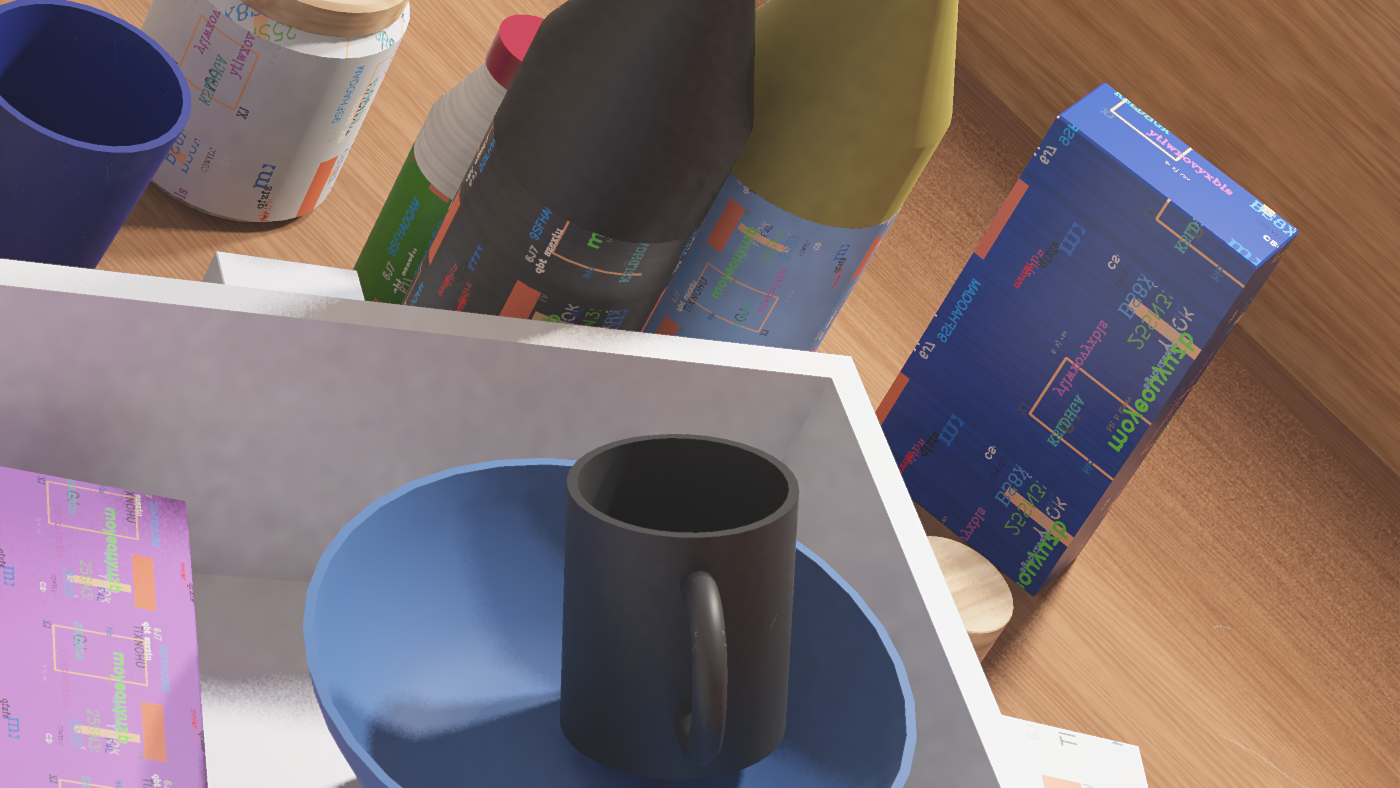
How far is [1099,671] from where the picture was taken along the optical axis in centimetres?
141.8

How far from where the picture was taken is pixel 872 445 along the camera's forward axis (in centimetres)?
125.7

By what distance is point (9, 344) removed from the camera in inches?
45.60

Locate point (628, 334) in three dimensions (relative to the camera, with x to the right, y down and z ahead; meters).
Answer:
(-0.023, -0.019, 1.246)

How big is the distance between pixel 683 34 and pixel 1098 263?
0.232 metres

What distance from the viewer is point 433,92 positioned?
150.6 cm

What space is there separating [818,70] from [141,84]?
0.233m

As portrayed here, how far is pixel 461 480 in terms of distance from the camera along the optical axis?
1.174 meters

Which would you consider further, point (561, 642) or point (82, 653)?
point (561, 642)

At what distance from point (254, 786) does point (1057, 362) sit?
352 millimetres

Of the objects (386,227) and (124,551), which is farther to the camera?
(386,227)

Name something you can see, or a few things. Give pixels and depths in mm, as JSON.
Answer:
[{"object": "box", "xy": [1075, 335], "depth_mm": 1379}]

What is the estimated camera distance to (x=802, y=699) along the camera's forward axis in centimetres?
117.4

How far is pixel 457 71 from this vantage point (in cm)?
152.3

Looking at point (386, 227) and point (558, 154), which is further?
point (386, 227)

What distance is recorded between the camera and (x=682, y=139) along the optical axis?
3.959 feet

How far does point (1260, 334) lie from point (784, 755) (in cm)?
51.6

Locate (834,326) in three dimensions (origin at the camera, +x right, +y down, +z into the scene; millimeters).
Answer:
(52, -26, 1504)
